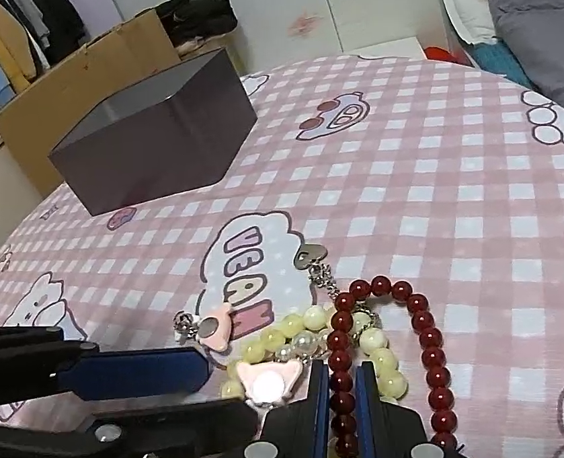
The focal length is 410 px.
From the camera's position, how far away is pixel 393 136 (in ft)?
0.785

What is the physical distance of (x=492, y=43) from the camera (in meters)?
0.945

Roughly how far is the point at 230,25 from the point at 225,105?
114.1 centimetres

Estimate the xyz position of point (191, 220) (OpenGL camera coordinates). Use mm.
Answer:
(-56, 6, -253)

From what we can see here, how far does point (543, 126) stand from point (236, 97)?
8.49 inches

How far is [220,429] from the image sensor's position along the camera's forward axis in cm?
11.4

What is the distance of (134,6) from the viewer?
53.23 inches

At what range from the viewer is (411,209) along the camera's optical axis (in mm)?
184

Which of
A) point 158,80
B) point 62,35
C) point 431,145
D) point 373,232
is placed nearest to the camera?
point 373,232

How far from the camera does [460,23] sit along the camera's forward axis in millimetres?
1055

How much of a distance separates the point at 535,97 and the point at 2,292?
44.6cm

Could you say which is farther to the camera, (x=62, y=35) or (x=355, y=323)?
(x=62, y=35)

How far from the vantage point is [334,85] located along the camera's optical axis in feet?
1.084

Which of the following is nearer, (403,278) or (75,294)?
(403,278)

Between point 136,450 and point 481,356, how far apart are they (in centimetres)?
10.8

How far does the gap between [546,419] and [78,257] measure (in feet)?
0.992

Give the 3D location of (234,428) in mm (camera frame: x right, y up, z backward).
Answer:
(-16, -60, -116)

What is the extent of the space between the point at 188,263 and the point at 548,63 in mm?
814

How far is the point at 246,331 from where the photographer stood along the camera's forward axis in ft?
0.552

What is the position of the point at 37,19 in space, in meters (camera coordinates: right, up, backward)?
(-0.859, 0.730, -1.113)

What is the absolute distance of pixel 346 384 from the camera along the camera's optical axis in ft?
0.398

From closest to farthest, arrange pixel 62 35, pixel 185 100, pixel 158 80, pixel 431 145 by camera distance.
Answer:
pixel 431 145, pixel 185 100, pixel 158 80, pixel 62 35

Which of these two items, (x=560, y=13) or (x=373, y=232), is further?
(x=560, y=13)
